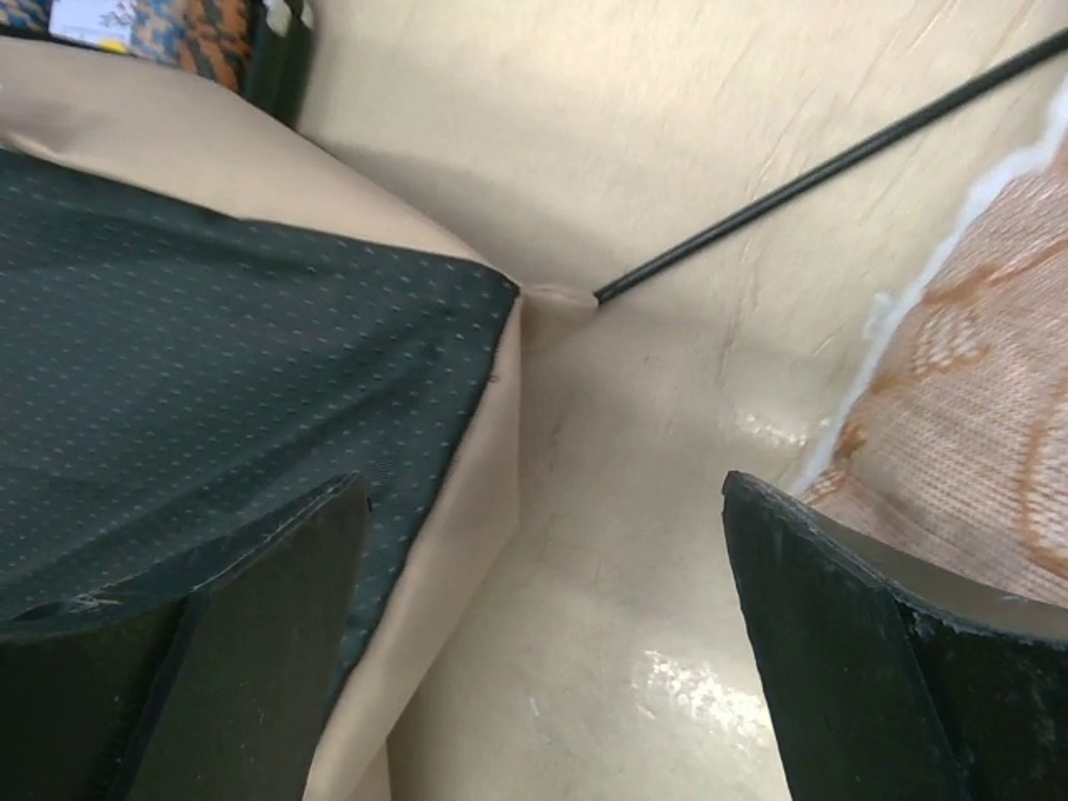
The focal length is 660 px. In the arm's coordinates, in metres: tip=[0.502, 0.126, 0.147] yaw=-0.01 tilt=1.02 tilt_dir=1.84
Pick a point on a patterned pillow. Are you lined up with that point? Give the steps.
Patterned pillow: at (943, 466)
Going straight down, the gripper lands at: (674, 479)
Gap right in the image ≈ 0.086 m
Gap up in the image ≈ 0.005 m
Image right, in the arm's axes = (cos(yaw), sin(yaw)) = (cos(-0.01), sin(-0.01)) = (1.000, -0.010)
Image up, in the arm's axes = (-sin(yaw), cos(yaw)) = (0.010, 1.000)
Move = gap right × image right + gap up × image up = 0.086 × (1.000, -0.010) + 0.005 × (0.010, 1.000) = (0.086, 0.004) m
Goal = tip + move = (0.502, 0.126) + (0.086, 0.004) = (0.588, 0.130) m
Length of the move = √(0.086² + 0.004²) = 0.086 m
Lined up (within 0.02 m)? 0.086 ≥ 0.02, so no
